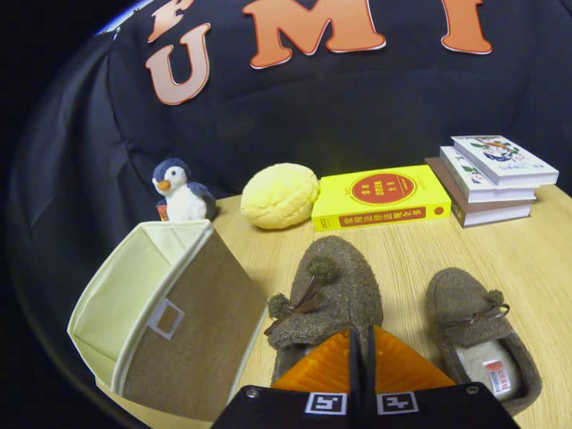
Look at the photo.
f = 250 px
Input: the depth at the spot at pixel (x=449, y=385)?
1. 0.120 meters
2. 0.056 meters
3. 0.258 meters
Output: 2
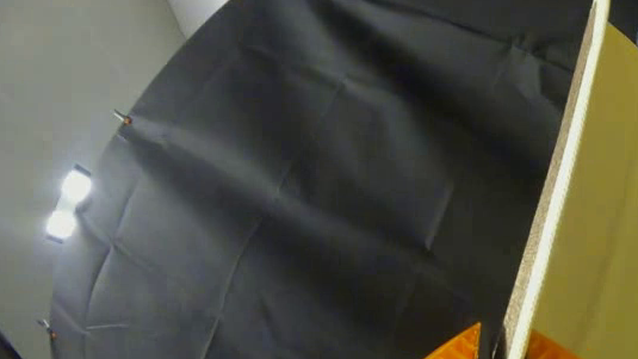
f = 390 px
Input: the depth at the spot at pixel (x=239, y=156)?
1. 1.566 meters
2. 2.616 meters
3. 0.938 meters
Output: 3
